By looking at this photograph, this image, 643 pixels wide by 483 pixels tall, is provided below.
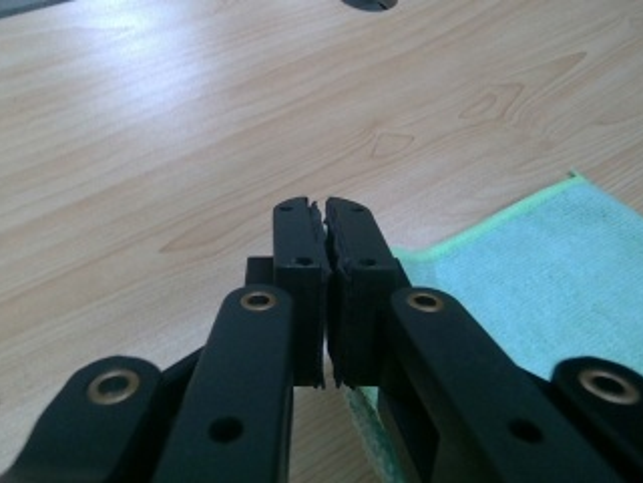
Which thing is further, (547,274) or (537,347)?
(547,274)

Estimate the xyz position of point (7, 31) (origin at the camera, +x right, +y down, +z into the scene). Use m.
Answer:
(-0.201, -0.134, 0.262)

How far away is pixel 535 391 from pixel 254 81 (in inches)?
9.82

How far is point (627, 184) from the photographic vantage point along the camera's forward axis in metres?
0.265

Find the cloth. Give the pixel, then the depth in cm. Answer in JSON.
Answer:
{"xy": [567, 280], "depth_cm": 22.3}

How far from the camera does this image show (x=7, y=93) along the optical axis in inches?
9.28

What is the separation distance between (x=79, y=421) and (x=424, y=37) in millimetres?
328

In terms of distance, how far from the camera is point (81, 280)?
186 mm

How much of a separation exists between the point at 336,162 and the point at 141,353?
5.49 inches

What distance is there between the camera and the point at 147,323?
18.1 cm

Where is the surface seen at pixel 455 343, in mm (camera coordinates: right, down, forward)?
(20, 15, 68)

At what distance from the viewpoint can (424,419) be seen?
7.4 cm

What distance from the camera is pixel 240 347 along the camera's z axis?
0.065m

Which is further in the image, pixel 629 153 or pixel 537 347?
pixel 629 153

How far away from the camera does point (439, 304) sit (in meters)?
0.078

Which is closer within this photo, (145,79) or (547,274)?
(547,274)

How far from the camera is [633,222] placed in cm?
24.8

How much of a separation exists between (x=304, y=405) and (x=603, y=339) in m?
0.142
